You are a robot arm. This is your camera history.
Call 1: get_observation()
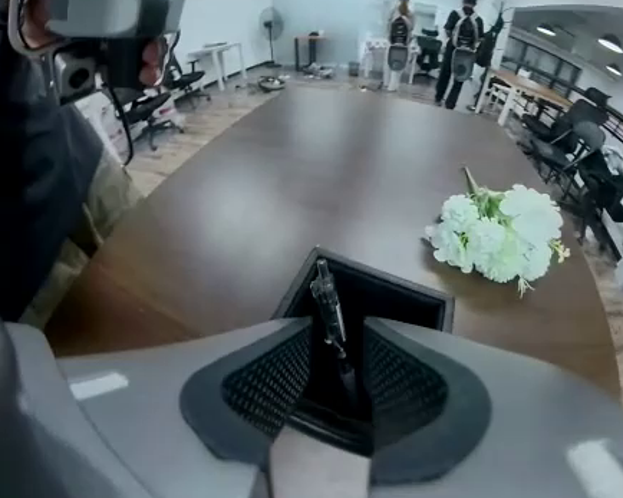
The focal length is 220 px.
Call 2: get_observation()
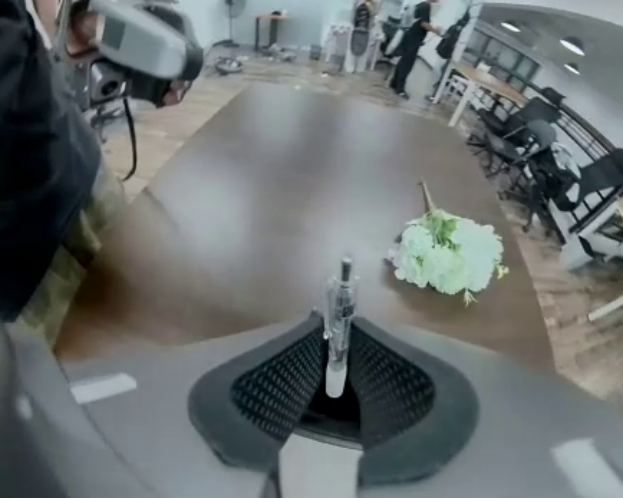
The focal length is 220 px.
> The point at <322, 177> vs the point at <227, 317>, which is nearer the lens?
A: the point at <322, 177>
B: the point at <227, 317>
B
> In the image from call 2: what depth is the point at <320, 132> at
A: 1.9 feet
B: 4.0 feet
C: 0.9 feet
A
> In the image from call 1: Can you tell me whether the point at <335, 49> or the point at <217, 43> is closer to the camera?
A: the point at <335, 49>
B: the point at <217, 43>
B
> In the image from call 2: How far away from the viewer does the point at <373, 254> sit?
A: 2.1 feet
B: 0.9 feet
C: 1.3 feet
C
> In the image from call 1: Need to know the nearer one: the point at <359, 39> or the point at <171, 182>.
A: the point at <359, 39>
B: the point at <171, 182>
B
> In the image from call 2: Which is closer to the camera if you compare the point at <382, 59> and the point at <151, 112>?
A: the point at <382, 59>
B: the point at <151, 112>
B
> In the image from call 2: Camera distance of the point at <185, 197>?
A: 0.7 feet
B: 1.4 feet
B
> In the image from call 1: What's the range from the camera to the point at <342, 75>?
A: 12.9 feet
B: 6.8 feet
A
